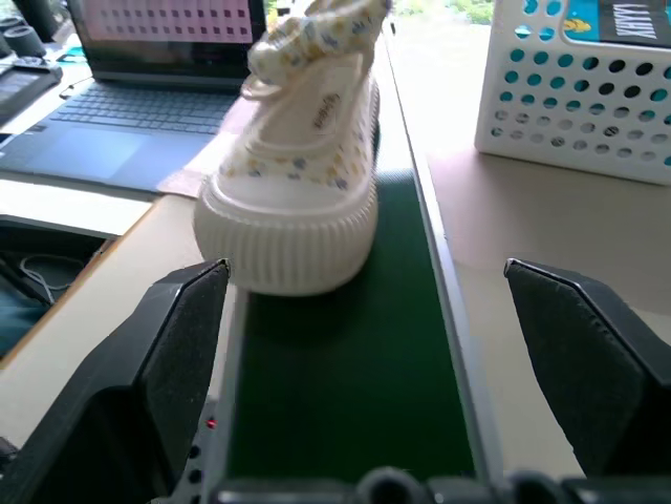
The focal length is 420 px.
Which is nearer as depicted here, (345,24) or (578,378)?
(578,378)

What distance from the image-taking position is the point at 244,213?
0.148 metres

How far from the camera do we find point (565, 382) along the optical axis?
3.05 inches

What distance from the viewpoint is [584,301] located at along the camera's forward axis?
0.242 ft

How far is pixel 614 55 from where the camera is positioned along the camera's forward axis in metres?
0.246

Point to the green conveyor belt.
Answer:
[346,390]

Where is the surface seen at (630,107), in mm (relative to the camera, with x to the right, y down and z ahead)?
(188, -94, 262)

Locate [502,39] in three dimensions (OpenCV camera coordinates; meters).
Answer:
(0.104, -0.134, 0.255)

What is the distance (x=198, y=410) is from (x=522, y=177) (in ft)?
0.924

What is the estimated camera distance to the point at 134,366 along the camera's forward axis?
0.060 m

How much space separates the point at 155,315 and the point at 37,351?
175 mm

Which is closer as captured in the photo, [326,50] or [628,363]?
[628,363]

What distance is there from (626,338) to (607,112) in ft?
0.870

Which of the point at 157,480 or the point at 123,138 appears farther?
the point at 123,138

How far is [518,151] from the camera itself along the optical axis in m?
0.304

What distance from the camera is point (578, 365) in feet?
0.242

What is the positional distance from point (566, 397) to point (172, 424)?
71 mm

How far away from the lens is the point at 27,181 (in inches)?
16.01
